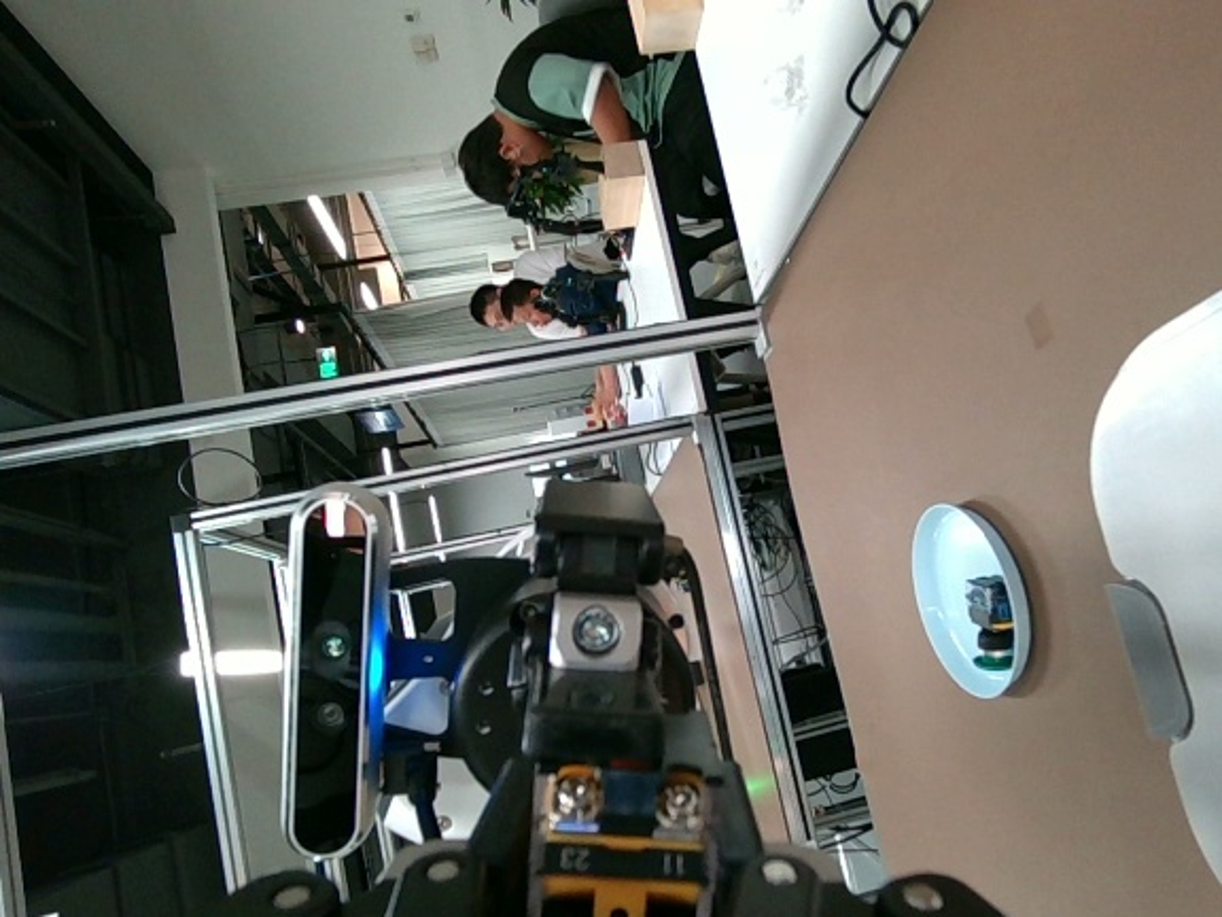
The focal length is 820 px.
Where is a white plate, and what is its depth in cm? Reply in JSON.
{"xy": [959, 546], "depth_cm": 77.9}
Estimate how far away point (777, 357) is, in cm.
127.5
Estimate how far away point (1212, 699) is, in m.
0.30
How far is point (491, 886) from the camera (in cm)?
10.3
